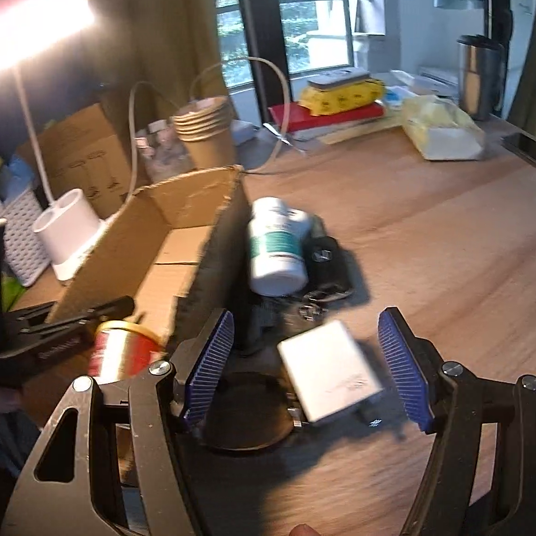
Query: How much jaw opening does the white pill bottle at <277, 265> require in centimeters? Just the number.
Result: 3.9
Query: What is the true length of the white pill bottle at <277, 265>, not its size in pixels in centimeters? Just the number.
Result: 8.3
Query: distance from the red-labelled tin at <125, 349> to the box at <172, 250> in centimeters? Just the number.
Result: 15.5
